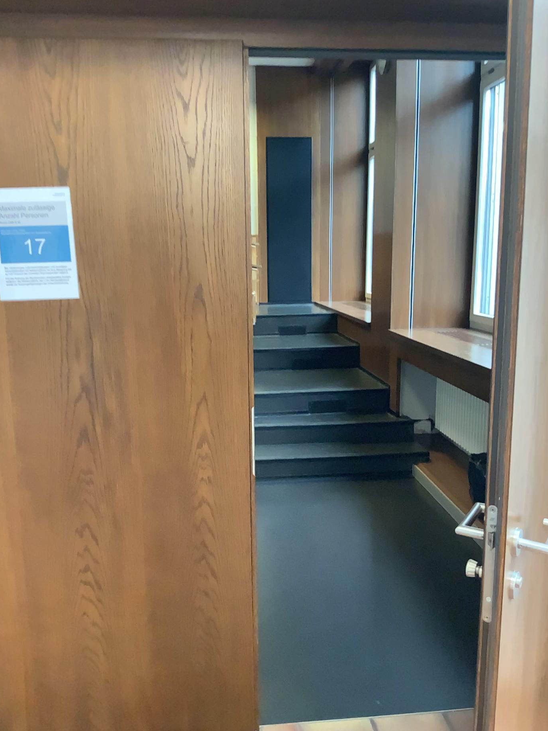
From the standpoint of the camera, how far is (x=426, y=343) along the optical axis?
419 centimetres

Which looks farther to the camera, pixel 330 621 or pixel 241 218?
pixel 330 621

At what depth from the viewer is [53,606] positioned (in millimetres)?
1925

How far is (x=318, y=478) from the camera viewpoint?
4.36 metres

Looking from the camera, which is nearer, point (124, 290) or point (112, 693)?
point (124, 290)

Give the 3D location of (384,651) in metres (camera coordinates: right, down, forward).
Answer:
(0.43, 1.12, 2.50)

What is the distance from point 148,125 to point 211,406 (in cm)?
80

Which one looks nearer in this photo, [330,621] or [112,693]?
[112,693]

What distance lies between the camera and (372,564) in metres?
3.21

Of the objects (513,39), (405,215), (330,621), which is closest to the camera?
(513,39)

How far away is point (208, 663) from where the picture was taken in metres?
2.02

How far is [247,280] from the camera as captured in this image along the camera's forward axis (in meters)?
1.83

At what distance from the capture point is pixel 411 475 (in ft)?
14.3

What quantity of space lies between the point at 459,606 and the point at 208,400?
170 centimetres

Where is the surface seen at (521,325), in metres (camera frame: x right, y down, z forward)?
(0.43, -0.07, 1.11)

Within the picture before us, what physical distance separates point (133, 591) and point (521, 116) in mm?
1651

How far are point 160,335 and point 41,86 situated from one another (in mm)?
729

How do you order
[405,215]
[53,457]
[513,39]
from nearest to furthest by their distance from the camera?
[513,39], [53,457], [405,215]

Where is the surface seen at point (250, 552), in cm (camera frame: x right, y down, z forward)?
(-7, 58, 197)

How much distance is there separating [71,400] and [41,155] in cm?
68

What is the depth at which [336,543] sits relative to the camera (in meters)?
3.45

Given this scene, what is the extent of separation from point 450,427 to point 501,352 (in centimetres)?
370

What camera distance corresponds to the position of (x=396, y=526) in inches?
145
